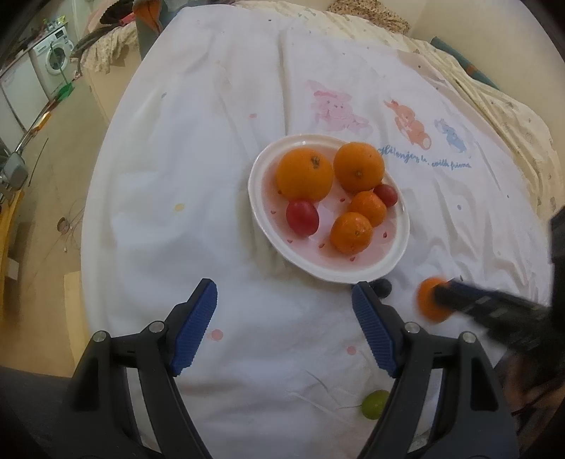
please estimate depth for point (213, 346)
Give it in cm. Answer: approximately 15.5 centimeters
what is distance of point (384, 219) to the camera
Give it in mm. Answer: approximately 229 millimeters
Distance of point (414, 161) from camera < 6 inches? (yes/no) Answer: no
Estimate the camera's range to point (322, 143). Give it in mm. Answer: approximately 271 millimeters
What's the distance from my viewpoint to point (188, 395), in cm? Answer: approximately 12.7 centimeters
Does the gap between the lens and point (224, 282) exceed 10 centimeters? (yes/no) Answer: yes
